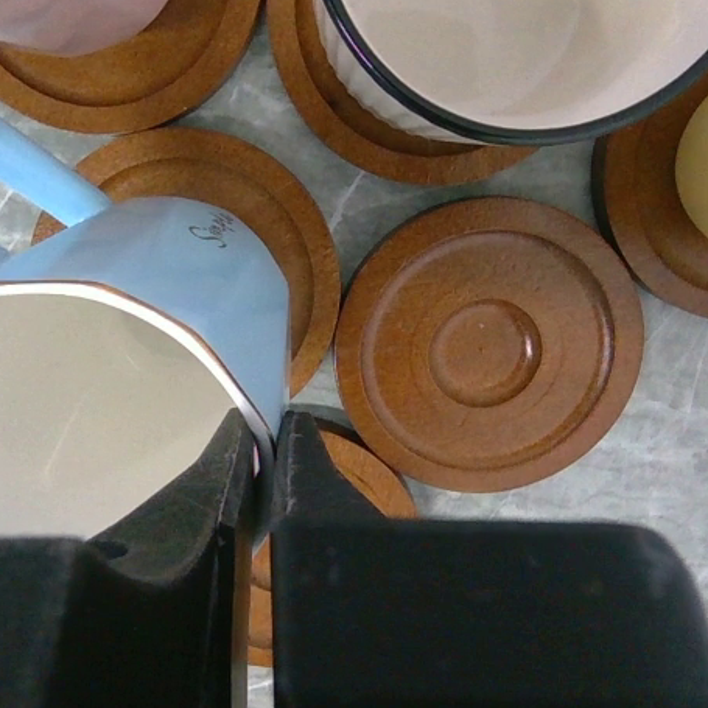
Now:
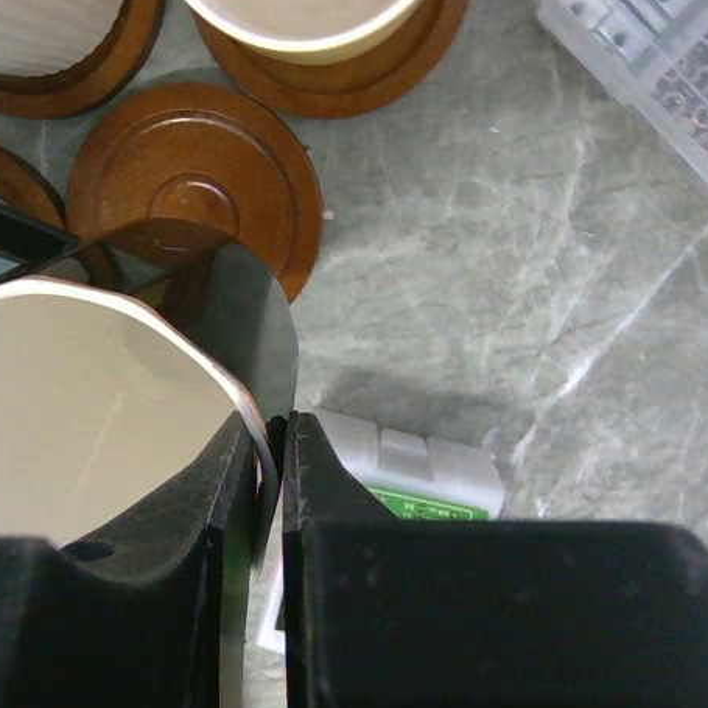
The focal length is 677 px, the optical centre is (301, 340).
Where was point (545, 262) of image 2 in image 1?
out of view
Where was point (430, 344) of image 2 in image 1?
hidden
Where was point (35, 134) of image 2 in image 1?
[343, 181]
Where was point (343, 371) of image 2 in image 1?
hidden
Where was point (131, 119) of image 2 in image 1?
[479, 221]
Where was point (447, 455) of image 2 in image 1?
hidden
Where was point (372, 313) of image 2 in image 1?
[608, 508]
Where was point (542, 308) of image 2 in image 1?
out of view
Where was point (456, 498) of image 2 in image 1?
out of view
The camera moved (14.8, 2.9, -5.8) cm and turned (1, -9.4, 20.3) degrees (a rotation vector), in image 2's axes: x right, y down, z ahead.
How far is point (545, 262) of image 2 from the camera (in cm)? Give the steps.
Match in image 1: out of view, so can't triangulate
Depth: about 28.7 cm
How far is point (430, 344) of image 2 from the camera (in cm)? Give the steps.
Match in image 1: hidden, so can't triangulate
Depth: about 30.1 cm
